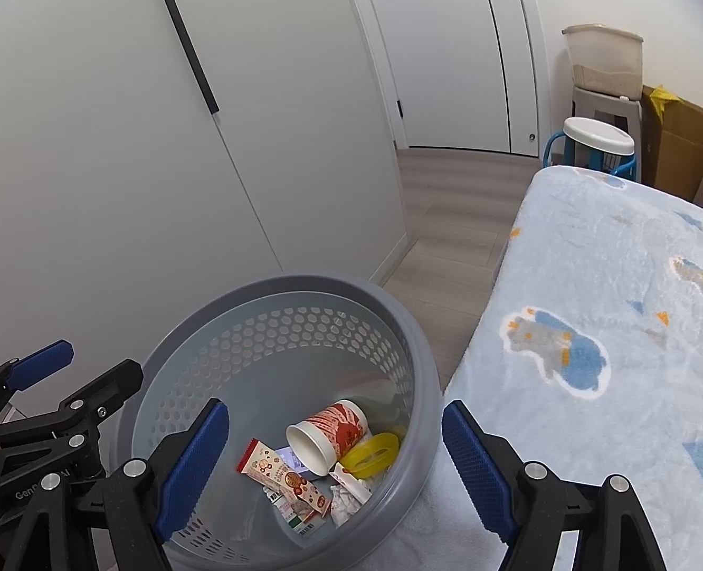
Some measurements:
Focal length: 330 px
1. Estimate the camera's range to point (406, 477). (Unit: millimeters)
138 mm, roughly.
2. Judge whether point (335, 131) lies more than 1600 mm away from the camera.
No
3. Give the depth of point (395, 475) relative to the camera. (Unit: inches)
5.5 in.
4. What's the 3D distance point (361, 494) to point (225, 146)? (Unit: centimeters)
I'd say 53.4 cm.
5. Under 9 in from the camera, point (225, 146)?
No
